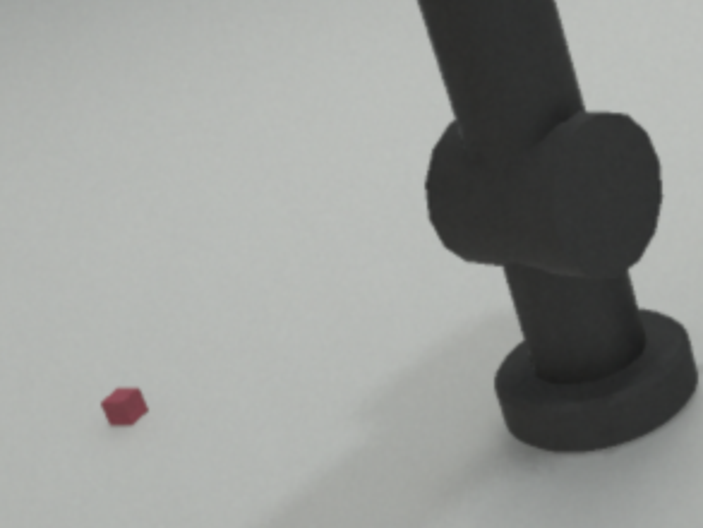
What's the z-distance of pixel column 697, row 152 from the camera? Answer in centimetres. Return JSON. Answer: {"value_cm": 125.5}
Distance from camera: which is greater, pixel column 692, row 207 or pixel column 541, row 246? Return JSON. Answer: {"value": "pixel column 692, row 207"}
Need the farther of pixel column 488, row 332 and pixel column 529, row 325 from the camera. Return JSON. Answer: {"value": "pixel column 488, row 332"}
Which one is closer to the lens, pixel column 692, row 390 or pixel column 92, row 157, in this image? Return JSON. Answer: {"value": "pixel column 692, row 390"}
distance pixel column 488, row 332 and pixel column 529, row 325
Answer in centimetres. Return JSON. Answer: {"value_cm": 18.8}
